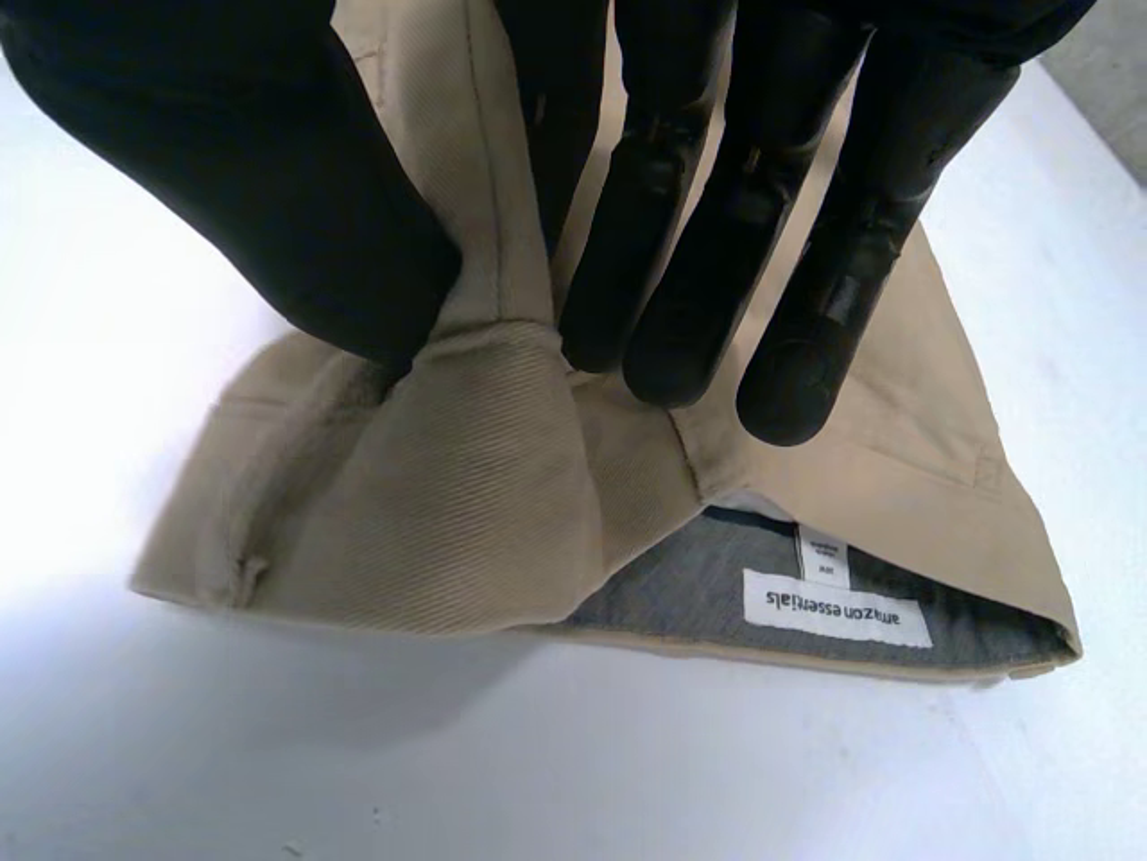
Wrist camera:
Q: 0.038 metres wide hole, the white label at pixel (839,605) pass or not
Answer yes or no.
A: Yes
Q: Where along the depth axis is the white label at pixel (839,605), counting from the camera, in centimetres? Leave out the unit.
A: 22.7
